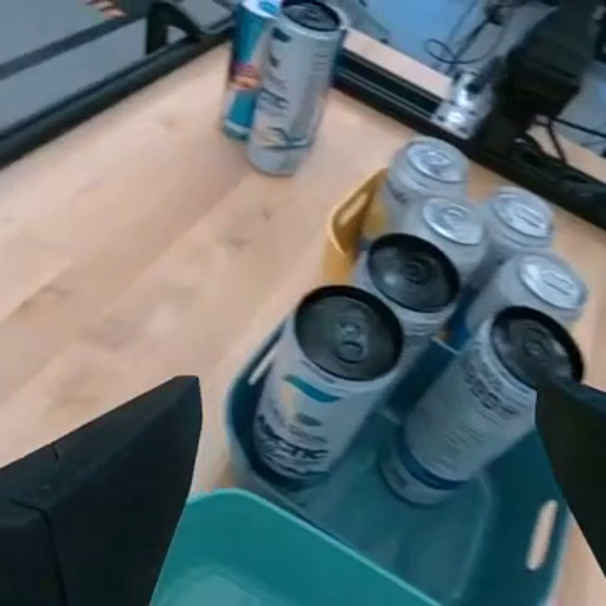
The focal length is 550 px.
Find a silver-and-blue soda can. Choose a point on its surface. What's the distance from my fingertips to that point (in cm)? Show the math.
Where the fingertips would meet: at (374, 403), depth ≈ 11.0 cm
Silver-and-blue soda can: at (298, 61), depth ≈ 46.4 cm
Forward = object depth - fingertip depth = 46.4 - 11.0 = 35.4 cm
Right of the fingertips ≈ -3.2 cm
Down from the fingertips ≈ -23.0 cm
Straight-line distance = √(forward² + right² + down²) = √(35.4² + (-3.2)² + (-23.0)²) = 42.3 cm
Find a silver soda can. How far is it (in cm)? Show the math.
Position in the image: (340, 344)
Edge pixels: (275, 354), (366, 415)
Span in the image = √((366 - 275)² + (415 - 354)²) = 110 px
Physical span ≈ 5.2 cm
Distance = focal length × physical span / span in the image = 550 × 5.2 / 110 = 26.0 cm
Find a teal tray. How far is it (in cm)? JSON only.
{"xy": [475, 547], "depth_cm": 36.7}
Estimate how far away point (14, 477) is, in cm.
6.5
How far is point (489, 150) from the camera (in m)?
0.67
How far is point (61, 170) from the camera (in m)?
0.48
